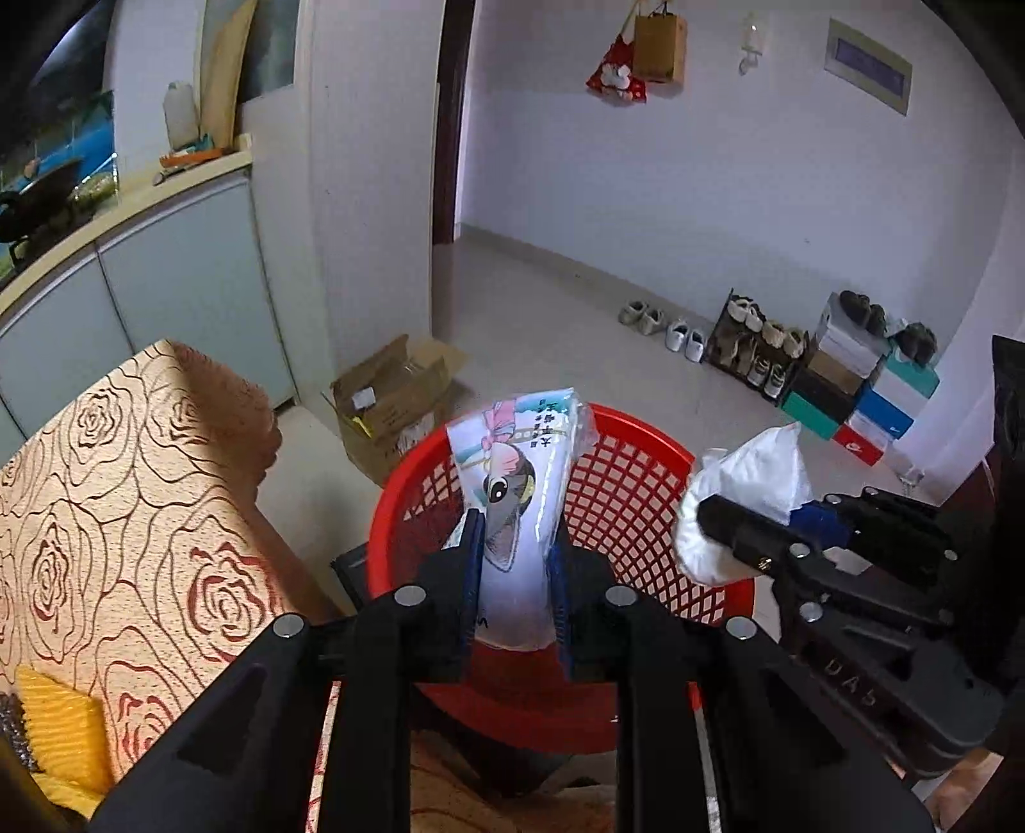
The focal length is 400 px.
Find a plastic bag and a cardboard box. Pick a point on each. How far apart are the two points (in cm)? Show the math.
Plastic bag: pixel (763, 475), depth ≈ 12.3 cm
Cardboard box: pixel (407, 377), depth ≈ 94.7 cm
Offset in the image plane ≈ 37.5 cm
Depth offset = 94.7 − 12.3 = 82.4 cm
Total distance = √(offset in the image plane² + depth offset²) = √(37.5² + 82.4²) = 90.5 cm
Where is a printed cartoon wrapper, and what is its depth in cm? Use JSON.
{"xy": [514, 452], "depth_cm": 11.3}
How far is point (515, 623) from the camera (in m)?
0.10
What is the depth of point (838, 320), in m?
1.10
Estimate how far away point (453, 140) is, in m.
1.67
